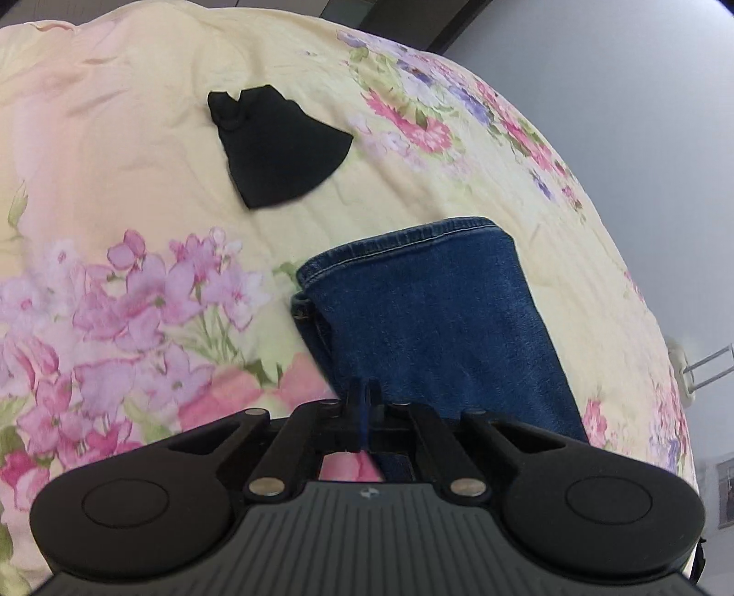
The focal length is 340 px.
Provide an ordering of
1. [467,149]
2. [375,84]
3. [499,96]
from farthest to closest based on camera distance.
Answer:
[499,96] → [467,149] → [375,84]

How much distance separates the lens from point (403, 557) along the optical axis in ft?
0.141

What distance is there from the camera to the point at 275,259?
0.202 meters

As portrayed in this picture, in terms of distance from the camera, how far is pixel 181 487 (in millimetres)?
54

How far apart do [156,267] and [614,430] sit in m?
0.541

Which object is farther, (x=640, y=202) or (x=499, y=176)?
(x=640, y=202)

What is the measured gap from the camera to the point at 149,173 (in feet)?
0.564

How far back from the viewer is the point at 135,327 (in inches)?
5.37

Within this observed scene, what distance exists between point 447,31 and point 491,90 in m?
1.402

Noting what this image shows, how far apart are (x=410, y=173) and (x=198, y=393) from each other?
0.897 ft

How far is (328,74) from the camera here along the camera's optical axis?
0.323 meters

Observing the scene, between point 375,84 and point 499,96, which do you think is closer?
point 375,84

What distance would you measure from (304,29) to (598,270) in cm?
65.6

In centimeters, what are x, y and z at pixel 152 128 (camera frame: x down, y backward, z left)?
(-12.6, -18.3, 15.4)

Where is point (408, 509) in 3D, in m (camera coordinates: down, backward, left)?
(0.037, -0.054, -0.007)

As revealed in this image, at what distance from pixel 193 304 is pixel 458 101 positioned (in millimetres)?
542

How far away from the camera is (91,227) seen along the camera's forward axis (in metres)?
0.140

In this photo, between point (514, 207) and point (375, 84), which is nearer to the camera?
point (375, 84)

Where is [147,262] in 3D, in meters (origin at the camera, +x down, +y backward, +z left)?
(-0.023, -0.152, 0.116)

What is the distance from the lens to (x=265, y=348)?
170 millimetres

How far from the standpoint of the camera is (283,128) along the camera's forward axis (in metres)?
0.254

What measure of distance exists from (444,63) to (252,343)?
2.433ft

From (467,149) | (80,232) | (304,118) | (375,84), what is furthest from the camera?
(467,149)
